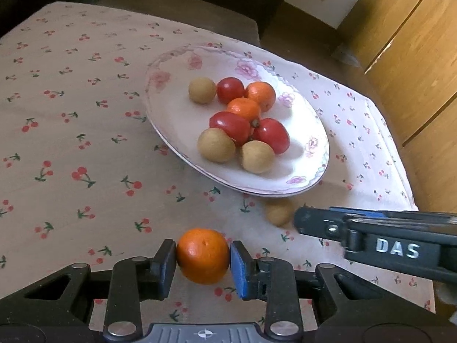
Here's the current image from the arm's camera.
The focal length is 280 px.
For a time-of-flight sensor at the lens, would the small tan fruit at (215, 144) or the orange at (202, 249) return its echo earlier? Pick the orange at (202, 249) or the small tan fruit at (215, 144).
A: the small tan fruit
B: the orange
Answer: B
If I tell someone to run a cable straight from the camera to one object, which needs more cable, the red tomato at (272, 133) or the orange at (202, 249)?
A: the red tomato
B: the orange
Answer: A
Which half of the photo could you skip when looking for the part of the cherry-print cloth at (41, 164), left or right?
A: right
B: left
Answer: A
